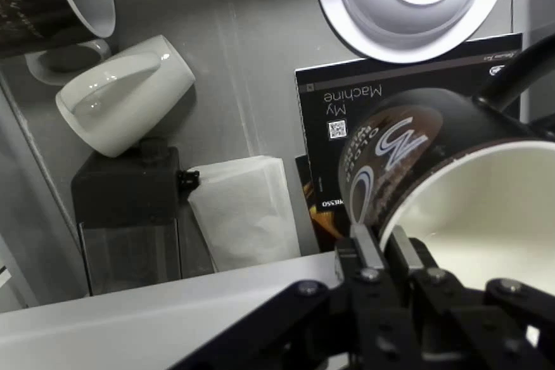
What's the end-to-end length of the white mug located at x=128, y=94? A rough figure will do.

Roughly 11 centimeters

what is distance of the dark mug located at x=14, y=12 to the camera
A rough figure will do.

Roughly 31 centimeters

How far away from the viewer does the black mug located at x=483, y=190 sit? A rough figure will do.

Roughly 21 centimeters

